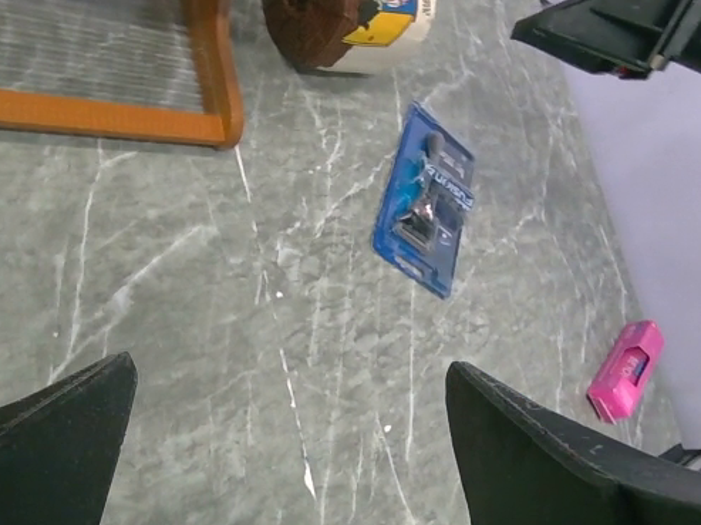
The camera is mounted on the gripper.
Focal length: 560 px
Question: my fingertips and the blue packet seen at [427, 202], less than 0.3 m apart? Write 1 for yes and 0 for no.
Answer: 0

